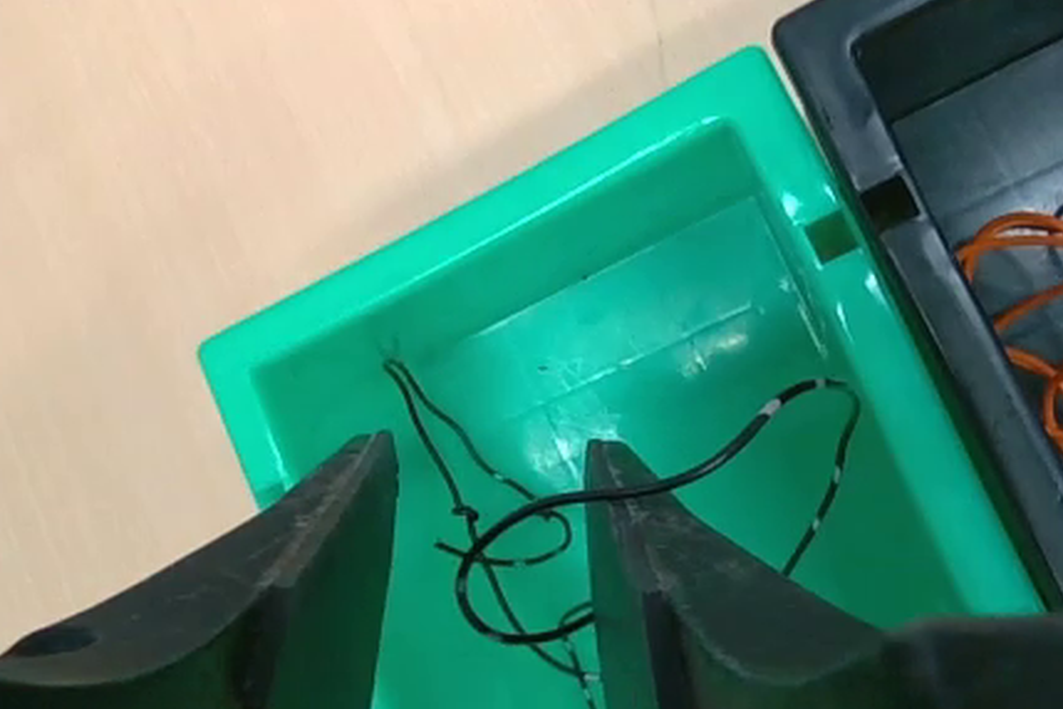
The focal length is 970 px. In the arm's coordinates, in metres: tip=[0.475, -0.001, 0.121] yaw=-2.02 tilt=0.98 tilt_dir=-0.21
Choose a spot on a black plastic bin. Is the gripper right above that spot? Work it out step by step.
Black plastic bin: at (950, 73)
Going straight down, the gripper lands at: (632, 429)
Gap right in the picture ≈ 0.073 m
Gap up in the picture ≈ 0.074 m
Picture right, in the arm's axes = (cos(yaw), sin(yaw)) = (cos(-2.02), sin(-2.02)) = (-0.434, -0.901)
Picture up, in the arm's axes = (-sin(yaw), cos(yaw)) = (0.901, -0.434)
Move = gap right * picture right + gap up * picture up = 0.073 * (-0.434, -0.901) + 0.074 * (0.901, -0.434) = (0.035, -0.098) m
New position = tip + move = (0.475, -0.001) + (0.035, -0.098) = (0.510, -0.099) m
Distance to move = sqrt(0.035^2 + (-0.098)^2) = 0.104 m
Lined up (within 0.02 m)? 0.104 >= 0.02, so no
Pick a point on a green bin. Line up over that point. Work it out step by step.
Green bin: at (675, 271)
Going straight down, the gripper lands at: (632, 429)
Gap right in the picture ≈ 0.011 m
Gap up in the picture ≈ 0.039 m
Picture right, in the arm's axes = (cos(yaw), sin(yaw)) = (cos(-2.02), sin(-2.02)) = (-0.434, -0.901)
Picture up, in the arm's axes = (-sin(yaw), cos(yaw)) = (0.901, -0.434)
Move = gap right * picture right + gap up * picture up = 0.011 * (-0.434, -0.901) + 0.039 * (0.901, -0.434) = (0.030, -0.027) m
New position = tip + move = (0.475, -0.001) + (0.030, -0.027) = (0.505, -0.028) m
Distance to move = sqrt(0.030^2 + (-0.027)^2) = 0.040 m
Already lined up (within 0.02 m)? 0.040 >= 0.02, so no
